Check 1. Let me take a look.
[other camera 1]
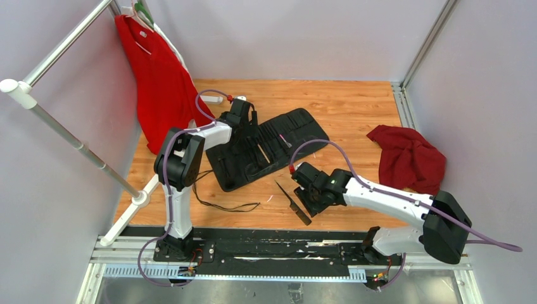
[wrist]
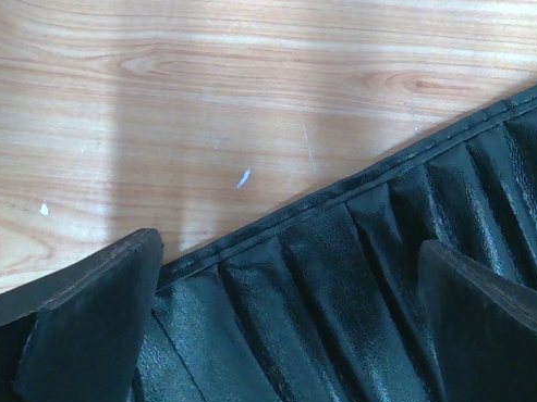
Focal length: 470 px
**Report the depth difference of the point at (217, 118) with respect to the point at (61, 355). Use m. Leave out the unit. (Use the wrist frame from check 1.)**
0.060

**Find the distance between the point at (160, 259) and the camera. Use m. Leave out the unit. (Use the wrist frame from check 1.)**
0.151

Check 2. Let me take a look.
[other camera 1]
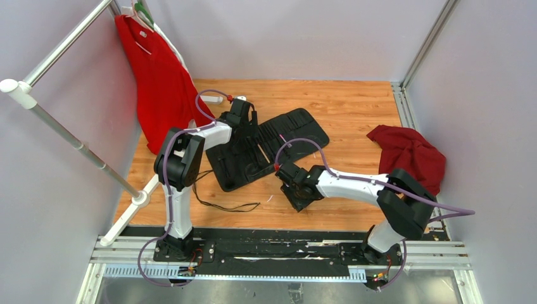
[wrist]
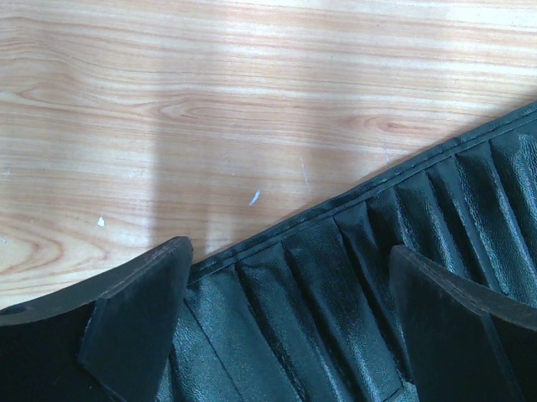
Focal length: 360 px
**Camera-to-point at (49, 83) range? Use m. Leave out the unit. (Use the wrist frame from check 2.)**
0.147

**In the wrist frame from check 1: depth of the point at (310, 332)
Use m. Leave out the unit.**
0.153

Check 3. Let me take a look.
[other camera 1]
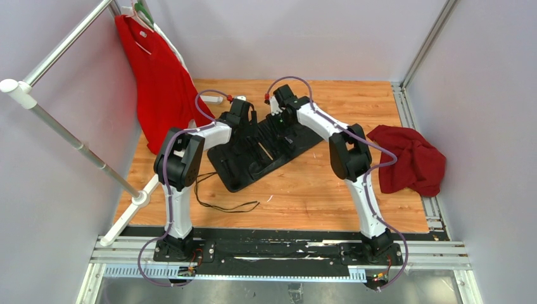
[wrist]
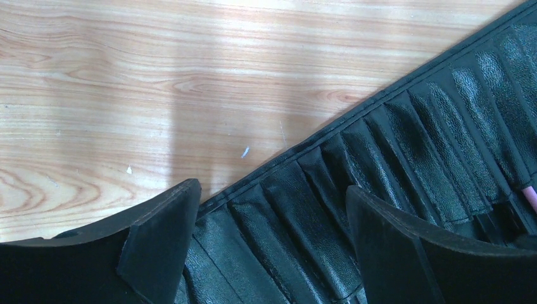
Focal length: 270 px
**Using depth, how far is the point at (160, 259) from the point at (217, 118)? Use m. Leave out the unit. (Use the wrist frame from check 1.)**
0.048

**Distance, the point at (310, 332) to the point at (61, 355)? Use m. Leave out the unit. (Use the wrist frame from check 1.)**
0.084

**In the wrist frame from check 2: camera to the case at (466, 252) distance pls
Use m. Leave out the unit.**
0.147

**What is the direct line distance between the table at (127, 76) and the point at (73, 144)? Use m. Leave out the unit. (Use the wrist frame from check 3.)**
0.048

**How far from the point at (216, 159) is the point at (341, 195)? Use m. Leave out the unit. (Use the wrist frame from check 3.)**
0.073

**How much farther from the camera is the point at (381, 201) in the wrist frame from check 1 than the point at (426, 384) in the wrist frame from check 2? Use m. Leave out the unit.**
0.046

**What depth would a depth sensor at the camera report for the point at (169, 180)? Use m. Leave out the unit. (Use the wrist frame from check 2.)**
0.152

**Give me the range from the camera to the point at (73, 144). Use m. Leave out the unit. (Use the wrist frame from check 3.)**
0.146

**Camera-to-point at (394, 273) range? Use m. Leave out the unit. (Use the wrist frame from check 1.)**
0.150

